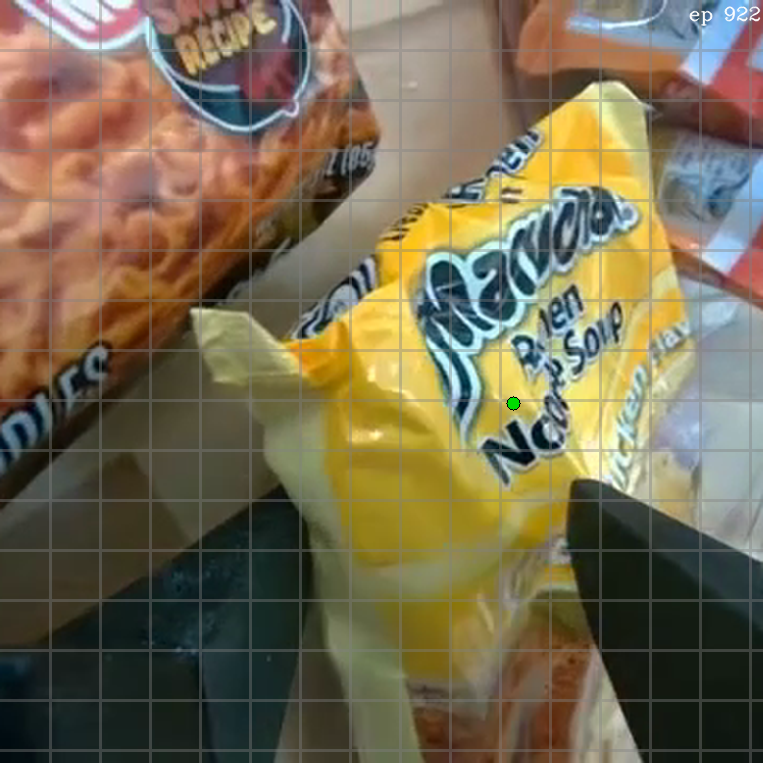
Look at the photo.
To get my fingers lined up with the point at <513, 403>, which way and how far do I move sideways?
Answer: Just about 1 cm right.
